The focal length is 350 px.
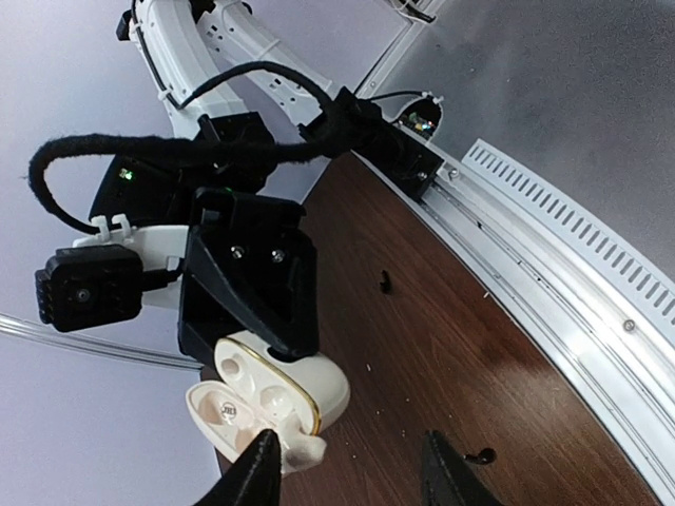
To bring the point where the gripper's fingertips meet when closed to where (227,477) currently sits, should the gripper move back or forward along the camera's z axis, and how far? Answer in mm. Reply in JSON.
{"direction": "back", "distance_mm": 27}

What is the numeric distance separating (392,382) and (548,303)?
0.21m

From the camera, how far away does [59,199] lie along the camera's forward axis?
1.727ft

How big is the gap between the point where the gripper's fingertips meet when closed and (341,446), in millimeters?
407

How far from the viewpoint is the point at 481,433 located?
0.32 metres

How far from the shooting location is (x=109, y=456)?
57.1cm

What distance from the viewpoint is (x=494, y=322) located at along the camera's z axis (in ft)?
1.12

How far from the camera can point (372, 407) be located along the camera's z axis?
16.88 inches

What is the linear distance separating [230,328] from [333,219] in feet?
1.43

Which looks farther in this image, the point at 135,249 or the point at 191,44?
the point at 191,44

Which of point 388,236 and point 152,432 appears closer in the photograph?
point 388,236

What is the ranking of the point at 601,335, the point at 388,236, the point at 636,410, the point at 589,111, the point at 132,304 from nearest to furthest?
1. the point at 132,304
2. the point at 636,410
3. the point at 601,335
4. the point at 589,111
5. the point at 388,236

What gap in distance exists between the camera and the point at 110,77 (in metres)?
0.45

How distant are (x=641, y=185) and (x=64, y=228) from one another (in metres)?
0.91

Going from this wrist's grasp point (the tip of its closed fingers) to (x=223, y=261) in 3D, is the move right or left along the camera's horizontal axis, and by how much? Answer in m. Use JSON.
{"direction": "left", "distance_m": 0.055}

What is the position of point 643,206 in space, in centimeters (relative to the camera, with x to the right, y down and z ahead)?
(27.3, -5.3, 24.5)

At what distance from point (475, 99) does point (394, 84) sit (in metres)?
0.19

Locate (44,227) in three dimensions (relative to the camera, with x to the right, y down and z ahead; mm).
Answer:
(-613, -74, 539)

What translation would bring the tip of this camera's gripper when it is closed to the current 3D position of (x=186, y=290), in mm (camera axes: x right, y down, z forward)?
(-83, -39, 75)

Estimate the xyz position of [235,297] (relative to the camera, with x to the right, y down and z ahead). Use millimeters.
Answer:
(-45, 14, 138)

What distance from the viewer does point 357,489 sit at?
0.41 m

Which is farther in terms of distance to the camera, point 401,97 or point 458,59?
point 401,97

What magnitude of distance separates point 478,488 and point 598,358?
0.897ft

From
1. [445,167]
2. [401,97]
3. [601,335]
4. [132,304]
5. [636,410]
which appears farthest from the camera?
[401,97]

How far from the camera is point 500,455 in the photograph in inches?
11.49

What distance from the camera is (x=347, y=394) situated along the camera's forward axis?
0.401ft

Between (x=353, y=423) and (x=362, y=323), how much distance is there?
13.9cm
